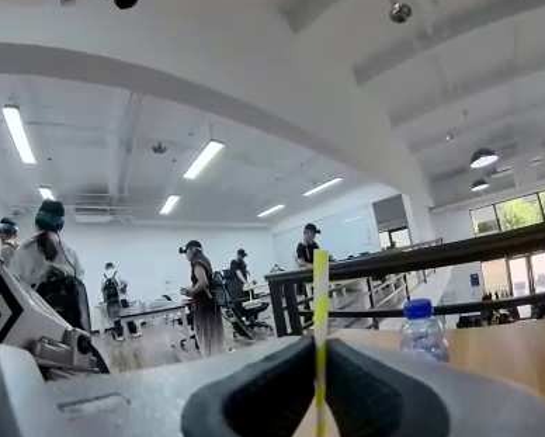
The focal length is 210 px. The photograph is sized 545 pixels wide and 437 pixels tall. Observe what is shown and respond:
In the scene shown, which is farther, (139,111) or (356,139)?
(139,111)

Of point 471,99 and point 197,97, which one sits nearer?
point 197,97

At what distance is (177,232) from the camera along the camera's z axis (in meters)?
6.237

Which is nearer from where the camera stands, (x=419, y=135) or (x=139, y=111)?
(x=139, y=111)

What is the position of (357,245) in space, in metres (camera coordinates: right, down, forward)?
(2.161, 0.674, 5.114)

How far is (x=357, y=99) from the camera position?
2.949 meters

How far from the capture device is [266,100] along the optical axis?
1630 mm

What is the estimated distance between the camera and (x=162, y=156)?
14.520 ft

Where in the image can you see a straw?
(322, 294)

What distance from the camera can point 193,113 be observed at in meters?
3.444

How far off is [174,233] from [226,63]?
5.598 meters

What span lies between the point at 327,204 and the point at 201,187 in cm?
350.8

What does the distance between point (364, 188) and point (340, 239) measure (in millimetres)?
1532

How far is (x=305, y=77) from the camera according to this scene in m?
2.083

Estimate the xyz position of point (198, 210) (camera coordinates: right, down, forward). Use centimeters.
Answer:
(-215.6, -25.8, 625.9)

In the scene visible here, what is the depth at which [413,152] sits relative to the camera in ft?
15.357

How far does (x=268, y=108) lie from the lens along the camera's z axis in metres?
1.628

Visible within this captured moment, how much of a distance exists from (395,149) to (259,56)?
3.310 m
